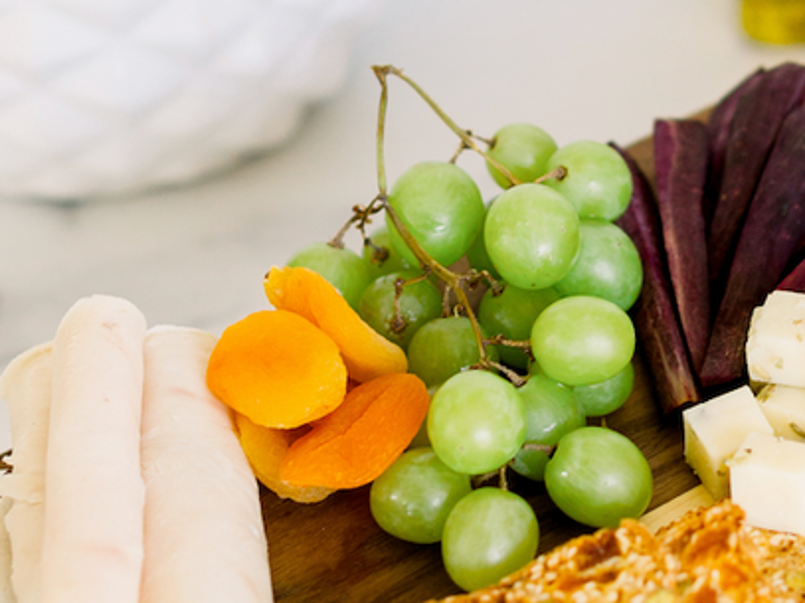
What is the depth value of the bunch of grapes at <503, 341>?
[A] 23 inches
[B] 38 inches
[B] 38 inches
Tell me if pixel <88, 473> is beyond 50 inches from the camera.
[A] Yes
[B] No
[B] No
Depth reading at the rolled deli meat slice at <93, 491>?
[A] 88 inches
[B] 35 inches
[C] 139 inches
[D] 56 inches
[B] 35 inches
